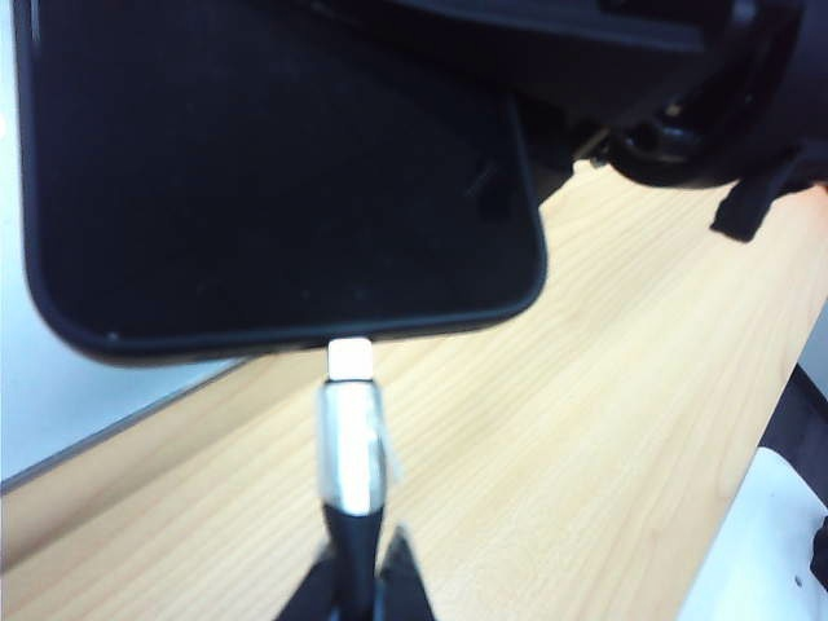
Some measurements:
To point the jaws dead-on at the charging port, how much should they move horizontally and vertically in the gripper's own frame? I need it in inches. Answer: 0.1 inches to the left, 1.4 inches up.
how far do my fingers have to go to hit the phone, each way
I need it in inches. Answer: 0.5 inches to the left, 2.2 inches up, 1.0 inches forward.
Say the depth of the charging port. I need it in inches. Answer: Approximately 3.4 inches.
